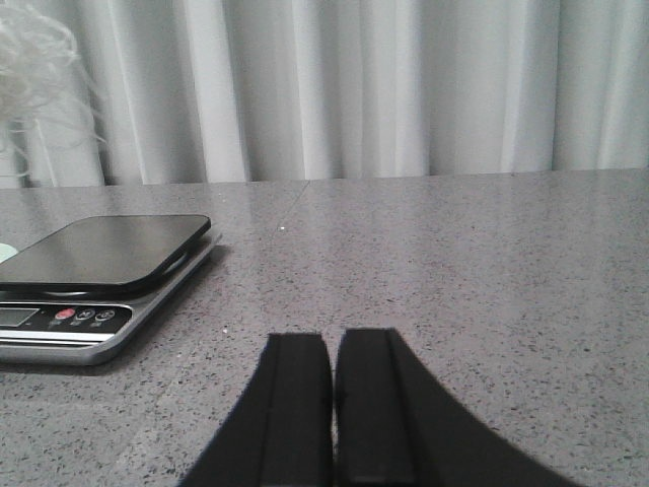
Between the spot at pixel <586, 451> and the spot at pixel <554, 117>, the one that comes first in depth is the spot at pixel <586, 451>.
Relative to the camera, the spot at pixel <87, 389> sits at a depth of 29.3 cm.
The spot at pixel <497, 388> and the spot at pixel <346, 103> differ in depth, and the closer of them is the spot at pixel <497, 388>.
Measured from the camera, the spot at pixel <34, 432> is 26.2 cm away.
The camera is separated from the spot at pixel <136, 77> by 70.3 cm.
